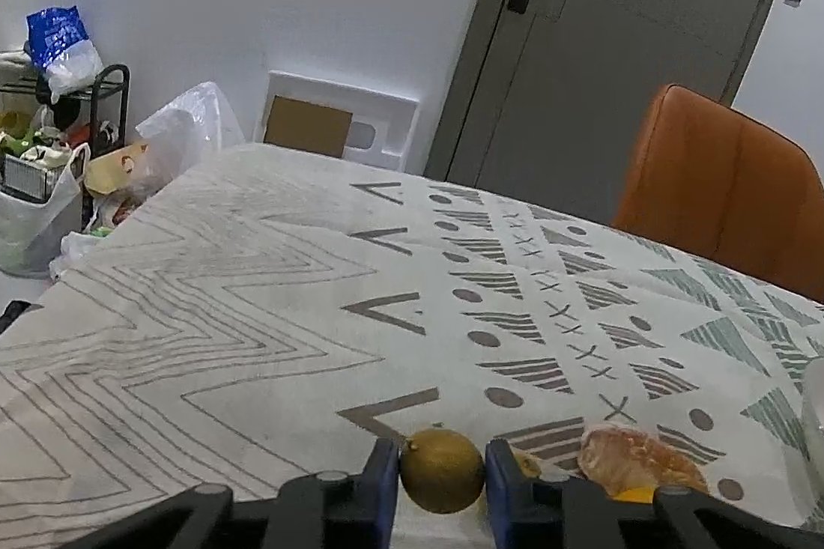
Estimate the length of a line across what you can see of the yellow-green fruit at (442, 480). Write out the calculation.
True size ≈ 2.1 cm
Edge pixels: (442, 429), (442, 513)
Size in pixels = 513 - 429 = 84 px
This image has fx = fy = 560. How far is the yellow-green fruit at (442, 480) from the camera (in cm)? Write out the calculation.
Depth = focal length * true size / size in pixels = 560 * 2.1 / 84 = 14.0 cm
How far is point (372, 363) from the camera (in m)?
0.252
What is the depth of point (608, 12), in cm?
142.4
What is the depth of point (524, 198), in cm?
174.6
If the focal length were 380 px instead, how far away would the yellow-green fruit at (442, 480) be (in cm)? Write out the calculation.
Depth = focal length * true size / size in pixels = 380 * 2.1 / 84 = 9.5 cm
